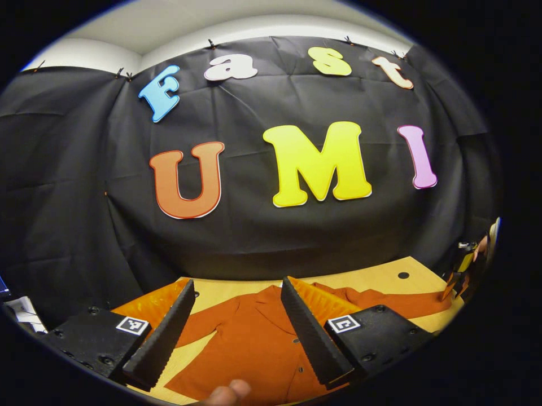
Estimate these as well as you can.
<question>Ranking the orange ribbed knit cloth garment at <252, 344> and point <319, 122> by distance from the camera, which comes out farther?</question>
<answer>point <319, 122></answer>
<question>How far away from the viewer does point <114, 264> sit? In cm, please.</question>
<answer>53.6</answer>
<question>Tell me how far into the scene point <287, 174> sits, measured from the camera. In cm, please.</question>
<answer>57.7</answer>
<question>Say the depth of point <100, 166>. In cm, please.</question>
<answer>50.8</answer>
<question>Check whether the distance from the camera to point <204, 140> is below 140 cm. (yes/no)</question>
<answer>Yes.</answer>
<question>how far away is point <314, 102> from the camera in this shot
In cm, please.</question>
<answer>56.6</answer>
